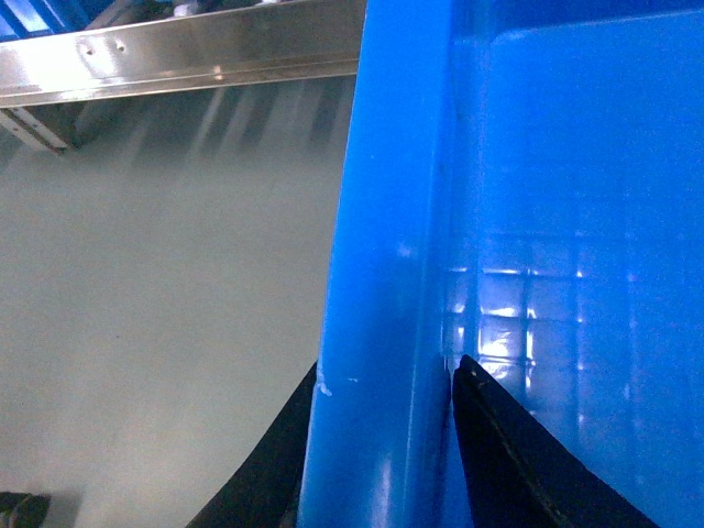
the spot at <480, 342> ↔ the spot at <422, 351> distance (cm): 14.6
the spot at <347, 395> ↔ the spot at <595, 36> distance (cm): 26.4
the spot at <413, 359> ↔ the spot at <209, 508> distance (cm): 3.6
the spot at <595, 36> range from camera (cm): 24.0
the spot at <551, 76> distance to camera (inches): 9.4
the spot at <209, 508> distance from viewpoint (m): 0.062
